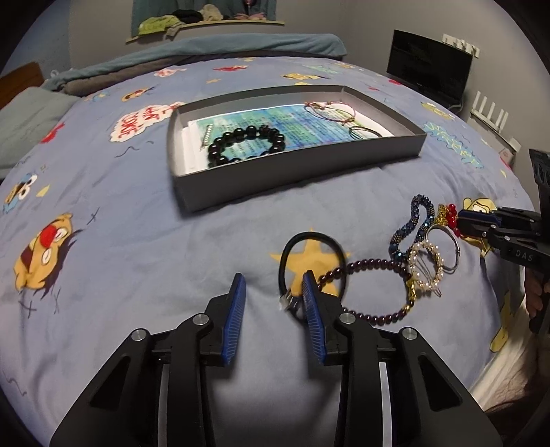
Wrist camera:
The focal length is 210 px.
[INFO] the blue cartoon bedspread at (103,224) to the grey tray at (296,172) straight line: 18.0 cm.
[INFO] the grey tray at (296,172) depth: 17.0 cm.
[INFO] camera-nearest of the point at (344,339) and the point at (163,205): The point at (344,339).
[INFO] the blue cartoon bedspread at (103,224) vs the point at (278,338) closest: The point at (278,338).
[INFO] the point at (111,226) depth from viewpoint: 14.5 cm.
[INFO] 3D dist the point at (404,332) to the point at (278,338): 6.7 cm.
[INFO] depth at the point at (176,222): 15.3 cm.
